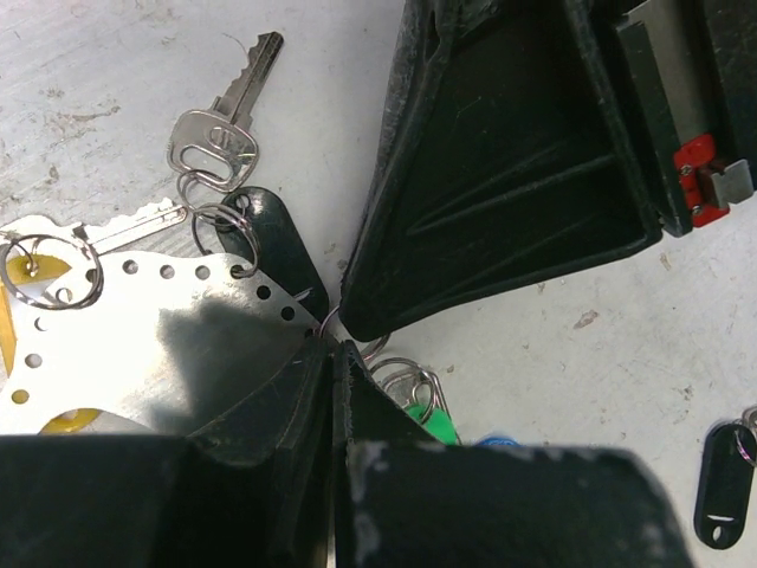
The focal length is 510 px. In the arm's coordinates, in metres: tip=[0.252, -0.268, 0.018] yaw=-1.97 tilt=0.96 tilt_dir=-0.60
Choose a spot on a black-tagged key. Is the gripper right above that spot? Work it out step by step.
Black-tagged key: at (726, 470)
Spot straight below the gripper: (324, 346)
Gap right in the picture ≈ 0.160 m
Gap up in the picture ≈ -0.049 m
Picture right, in the arm's axes = (cos(yaw), sin(yaw)) = (cos(-1.97), sin(-1.97)) = (-0.389, -0.921)
Picture up, in the arm's axes = (-sin(yaw), cos(yaw)) = (0.921, -0.389)
Move = gap right × picture right + gap up × picture up = 0.160 × (-0.389, -0.921) + (-0.049) × (0.921, -0.389) = (-0.107, -0.128) m
Target = tip + move = (0.252, -0.268) + (-0.107, -0.128) = (0.145, -0.396) m
Distance to move = √((-0.107)² + (-0.128)²) = 0.167 m
Lined up (within 0.02 m)? 0.167 ≥ 0.02, so no
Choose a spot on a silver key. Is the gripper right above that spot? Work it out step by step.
Silver key: at (211, 130)
Spot straight below the gripper: (324, 346)
Gap right in the picture ≈ -0.036 m
Gap up in the picture ≈ 0.064 m
Picture right, in the arm's axes = (cos(yaw), sin(yaw)) = (cos(-1.97), sin(-1.97)) = (-0.389, -0.921)
Picture up, in the arm's axes = (-sin(yaw), cos(yaw)) = (0.921, -0.389)
Move = gap right × picture right + gap up × picture up = -0.036 × (-0.389, -0.921) + 0.064 × (0.921, -0.389) = (0.073, 0.008) m
Target = tip + move = (0.252, -0.268) + (0.073, 0.008) = (0.325, -0.260) m
Distance to move = √(0.073² + 0.008²) = 0.073 m
Lined up (within 0.02 m)? 0.073 ≥ 0.02, so no
